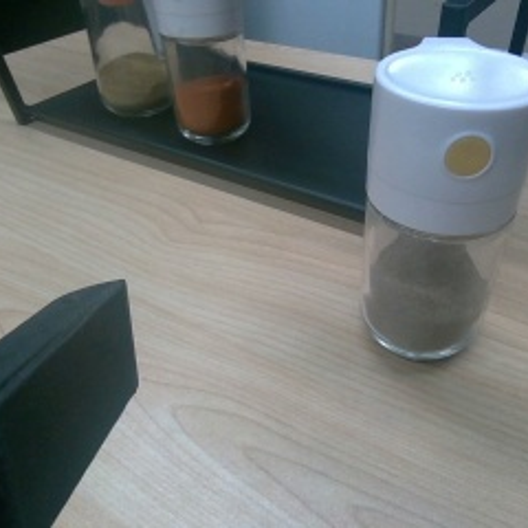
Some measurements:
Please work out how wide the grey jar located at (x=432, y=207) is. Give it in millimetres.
54

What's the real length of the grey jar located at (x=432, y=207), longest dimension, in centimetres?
13.0

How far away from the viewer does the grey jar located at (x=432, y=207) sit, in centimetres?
16.4

